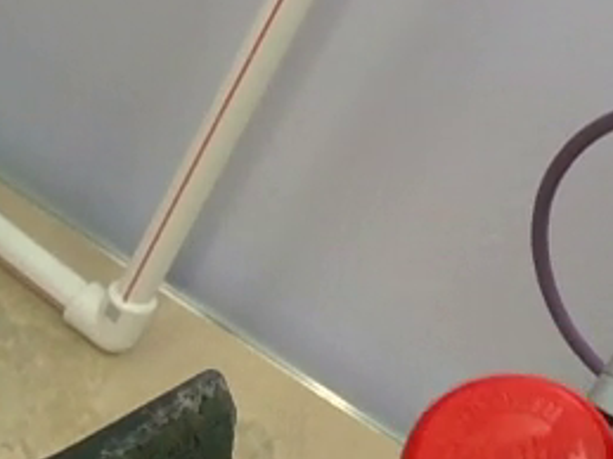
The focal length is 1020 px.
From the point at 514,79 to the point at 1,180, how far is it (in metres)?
0.42

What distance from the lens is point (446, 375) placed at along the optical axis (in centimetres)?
84.7

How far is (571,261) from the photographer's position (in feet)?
2.52

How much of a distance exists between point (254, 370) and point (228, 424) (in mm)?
670

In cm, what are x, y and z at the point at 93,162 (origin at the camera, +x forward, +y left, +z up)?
(89.4, 16.6, 5.6)

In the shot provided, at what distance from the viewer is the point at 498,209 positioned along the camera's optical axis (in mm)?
775

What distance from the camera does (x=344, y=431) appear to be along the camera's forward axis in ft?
2.63

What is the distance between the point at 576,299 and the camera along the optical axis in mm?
776

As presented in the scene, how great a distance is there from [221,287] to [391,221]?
16.8cm

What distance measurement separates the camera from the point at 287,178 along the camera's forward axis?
835 mm

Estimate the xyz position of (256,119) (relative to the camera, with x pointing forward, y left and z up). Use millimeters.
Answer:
(824, 34, 86)

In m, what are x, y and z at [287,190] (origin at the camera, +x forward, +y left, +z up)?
(0.838, 0.011, 0.031)

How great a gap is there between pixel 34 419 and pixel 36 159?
294 mm

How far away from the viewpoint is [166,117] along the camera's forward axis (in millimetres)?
853

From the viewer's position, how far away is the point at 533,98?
732 mm

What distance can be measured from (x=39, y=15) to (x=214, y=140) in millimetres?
277

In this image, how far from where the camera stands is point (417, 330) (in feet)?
2.76
